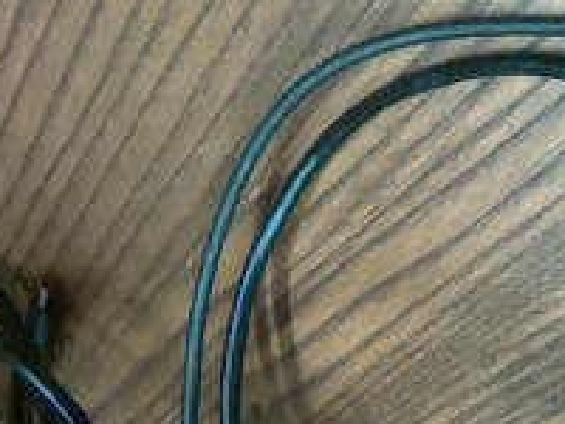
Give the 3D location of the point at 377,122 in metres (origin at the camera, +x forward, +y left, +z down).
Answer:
(0.207, -0.022, -0.020)

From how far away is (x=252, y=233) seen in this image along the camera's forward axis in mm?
238

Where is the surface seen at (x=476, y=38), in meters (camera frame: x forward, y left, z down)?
(0.186, -0.040, -0.036)

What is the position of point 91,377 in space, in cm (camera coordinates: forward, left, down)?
(29.2, 5.4, 4.8)

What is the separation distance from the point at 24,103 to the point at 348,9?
105 millimetres

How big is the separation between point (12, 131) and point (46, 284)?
1.80 inches

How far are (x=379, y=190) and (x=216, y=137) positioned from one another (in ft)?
0.148

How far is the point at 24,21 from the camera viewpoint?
25.3cm

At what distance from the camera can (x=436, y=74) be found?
193mm

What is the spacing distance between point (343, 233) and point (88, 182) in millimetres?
77

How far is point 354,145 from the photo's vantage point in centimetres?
21.2

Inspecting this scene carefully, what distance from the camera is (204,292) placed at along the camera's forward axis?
0.247 meters

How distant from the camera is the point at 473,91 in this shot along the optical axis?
191 millimetres

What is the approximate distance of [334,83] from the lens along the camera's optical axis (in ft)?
0.686

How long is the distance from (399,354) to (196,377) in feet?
0.196

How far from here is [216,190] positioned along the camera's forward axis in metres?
0.239

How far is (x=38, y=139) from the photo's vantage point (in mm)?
267

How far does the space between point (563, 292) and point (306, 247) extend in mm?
66
